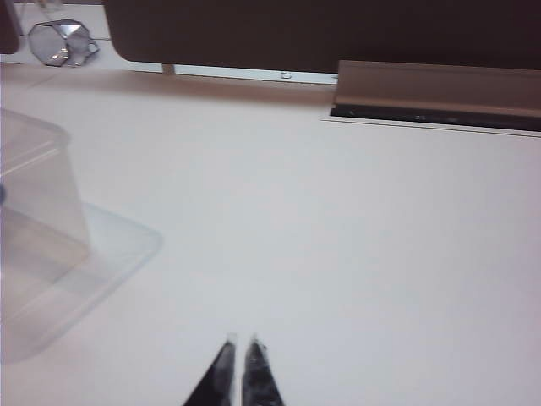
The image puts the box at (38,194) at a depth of 10 inches.
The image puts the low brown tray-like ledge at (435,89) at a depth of 23 inches.
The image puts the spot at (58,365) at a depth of 9 inches.
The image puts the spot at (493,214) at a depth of 14 inches.
